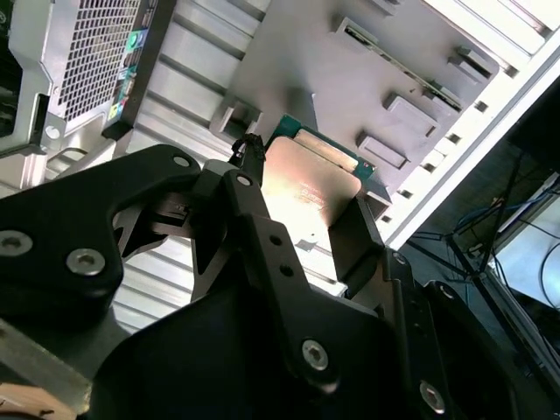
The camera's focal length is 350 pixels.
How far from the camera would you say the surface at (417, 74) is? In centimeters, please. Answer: 33 cm or so.
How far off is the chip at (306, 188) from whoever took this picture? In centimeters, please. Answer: 15 cm or so.
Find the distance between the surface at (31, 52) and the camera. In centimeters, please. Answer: Close to 18 cm.
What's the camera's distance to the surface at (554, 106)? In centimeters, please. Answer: 111 cm, roughly.
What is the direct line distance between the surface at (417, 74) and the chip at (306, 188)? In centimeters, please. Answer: About 25 cm apart.
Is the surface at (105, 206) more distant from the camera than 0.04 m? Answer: yes
